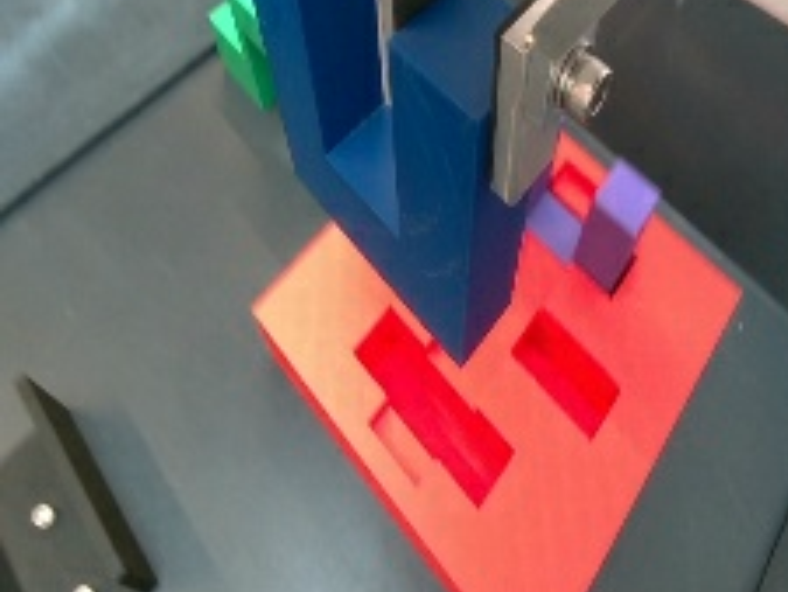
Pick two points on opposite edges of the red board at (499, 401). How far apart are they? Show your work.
Actual size ~ 24.3 cm
Edges: (377, 493), (697, 254)
Apparent size = sqrt((697 - 377)**2 + (493 - 254)**2) = 399 px
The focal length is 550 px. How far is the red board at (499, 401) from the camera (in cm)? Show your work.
Depth = focal length * actual size / apparent size = 550 * 24.3 / 399 = 33.5 cm
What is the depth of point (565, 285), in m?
0.36
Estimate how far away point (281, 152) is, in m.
0.47
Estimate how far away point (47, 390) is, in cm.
38.1
